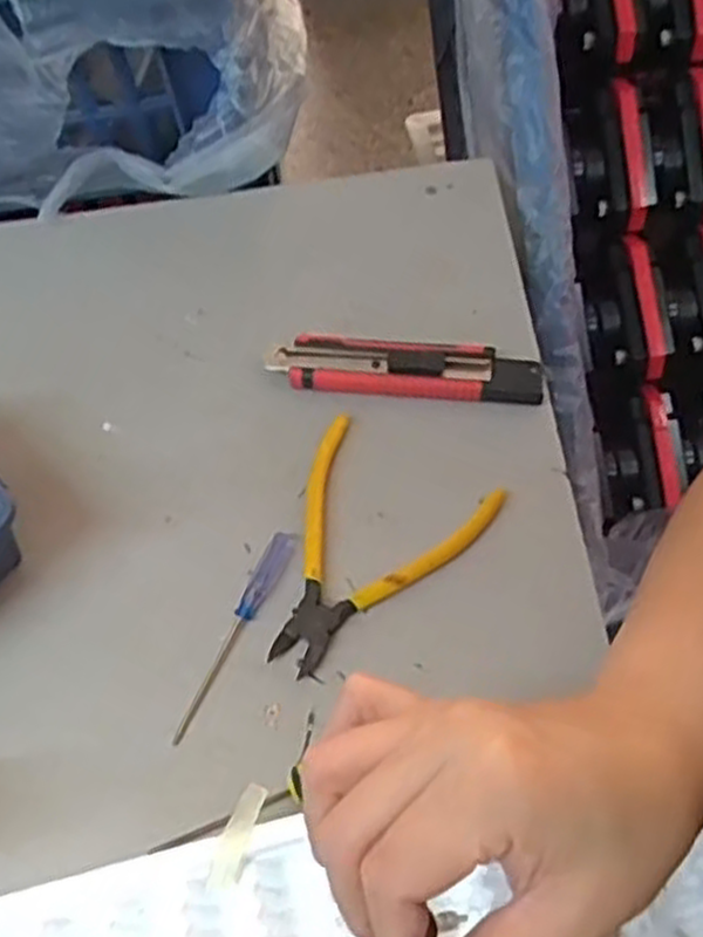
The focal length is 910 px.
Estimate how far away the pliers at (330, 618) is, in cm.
50.1
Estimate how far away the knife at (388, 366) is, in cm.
55.0
